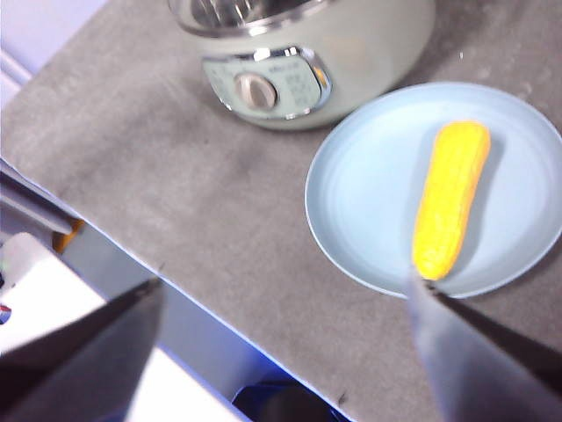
- the corn @ <452, 198> or the spot at <68, 236> farther away: The spot at <68, 236>
- range to the spot at <16, 303>: 44.1 cm
- camera range to the spot at <219, 91>: 38.3 cm
- closest between the steamer @ <351, 45> and the spot at <463, 401>: The spot at <463, 401>
- the spot at <23, 215>/the plate @ <360, 194> farther from lens: The spot at <23, 215>
